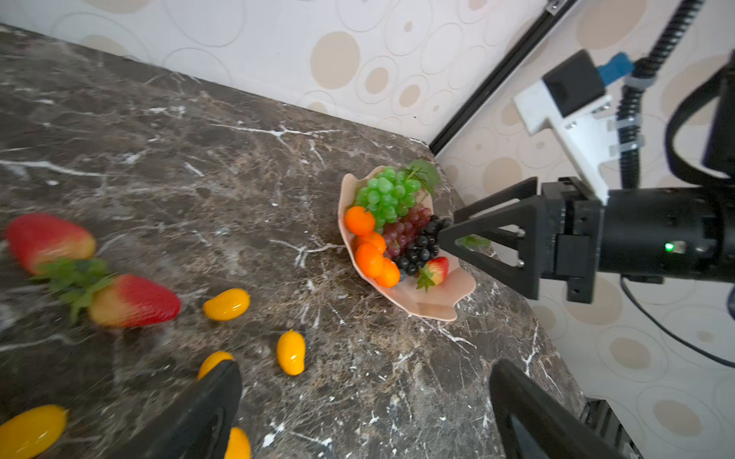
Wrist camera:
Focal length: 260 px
If the gripper's fingertips can travel only 220 millimeters, is the bowl at 432,305 out of reach?
Yes.
Seen in this image, does the gripper lie right or left of the strawberry at 435,271?
Left.
Does pushing the gripper 200 millimeters ahead make its fingertips overshoot the strawberry at 435,271?
No.
